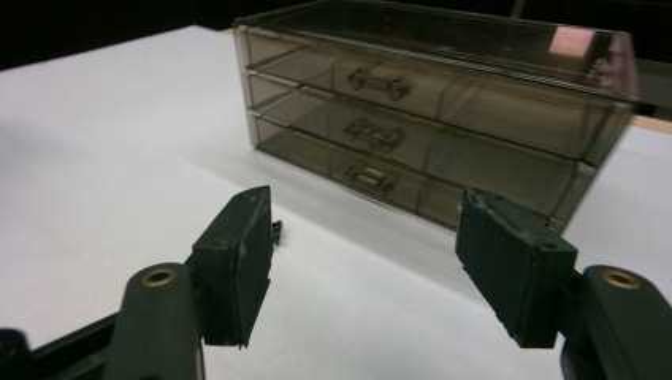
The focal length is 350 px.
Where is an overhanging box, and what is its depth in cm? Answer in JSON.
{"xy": [423, 102], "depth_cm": 19.1}
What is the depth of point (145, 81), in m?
0.42
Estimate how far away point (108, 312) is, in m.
0.18
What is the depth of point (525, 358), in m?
0.16
